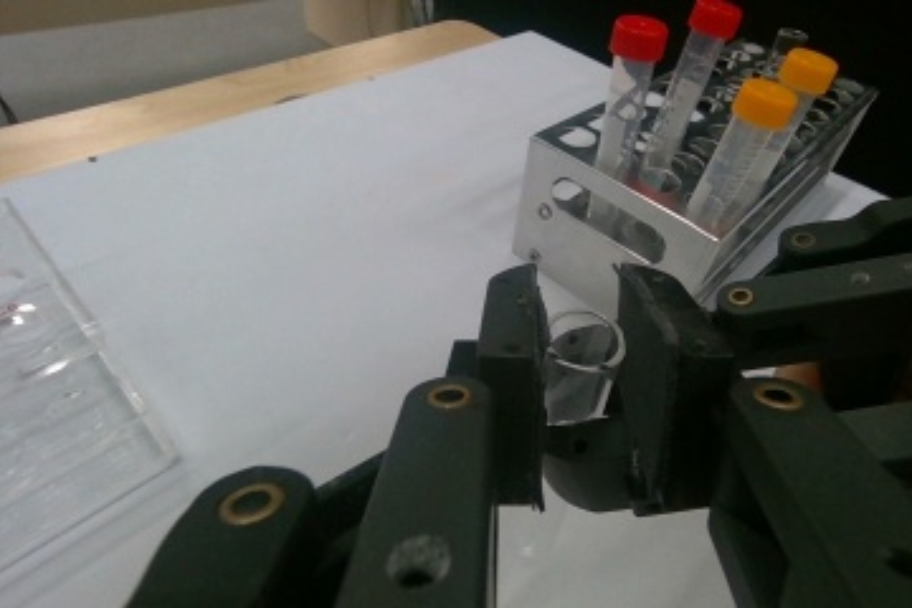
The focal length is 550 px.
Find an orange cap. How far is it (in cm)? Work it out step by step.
Pixel: (766, 102)
Edge pixels: (741, 91), (791, 116)
Size in pixels = √((791 − 741)² + (116 − 91)²) = 56 px
Actual size ≈ 2.0 cm
Distance = focal length × actual size / size in pixels = 550 × 2.0 / 56 = 19.6 cm
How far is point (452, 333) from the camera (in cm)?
26.8
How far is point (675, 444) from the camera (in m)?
0.08
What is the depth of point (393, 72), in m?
0.45
